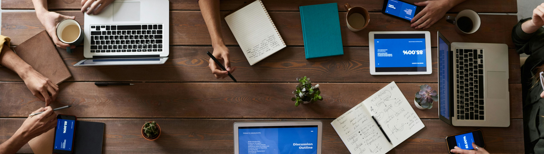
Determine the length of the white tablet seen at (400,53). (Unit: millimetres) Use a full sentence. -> Physically, the white tablet seen at (400,53) is about 234 mm in length.
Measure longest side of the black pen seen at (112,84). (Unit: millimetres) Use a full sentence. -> The span of the black pen seen at (112,84) along its longest direction is 147 mm.
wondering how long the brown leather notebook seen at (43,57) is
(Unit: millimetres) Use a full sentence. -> Taking its longest dimension, the brown leather notebook seen at (43,57) measures about 210 mm.
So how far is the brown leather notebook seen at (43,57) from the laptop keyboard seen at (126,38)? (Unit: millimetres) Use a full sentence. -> The distance from the brown leather notebook seen at (43,57) to the laptop keyboard seen at (126,38) is 321 mm.
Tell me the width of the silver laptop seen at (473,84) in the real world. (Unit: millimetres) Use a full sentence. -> The silver laptop seen at (473,84) is roughly 322 mm across.
